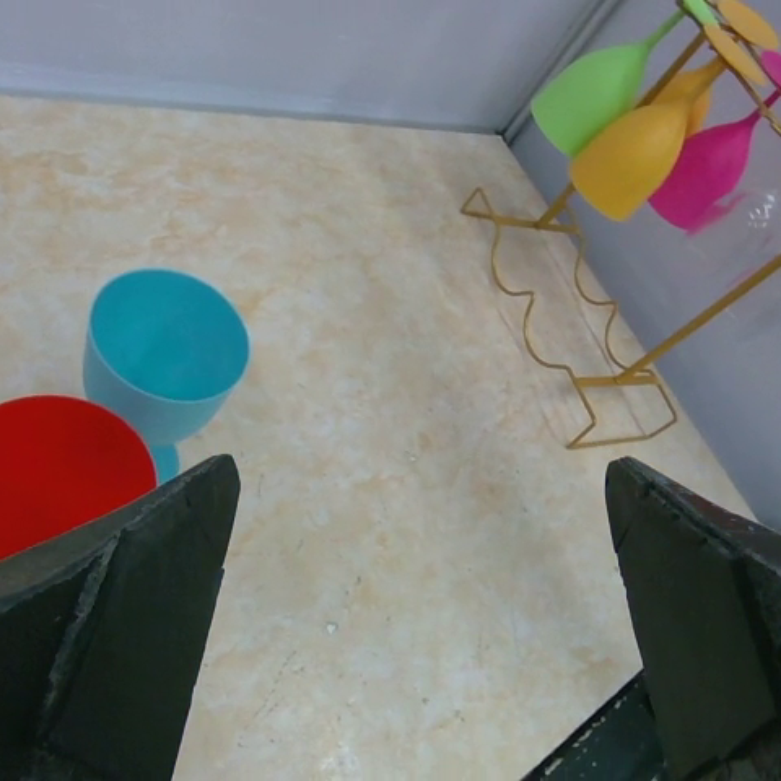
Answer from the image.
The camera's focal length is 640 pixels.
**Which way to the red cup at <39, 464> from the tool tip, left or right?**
left

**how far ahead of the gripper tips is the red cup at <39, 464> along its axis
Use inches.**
3 inches

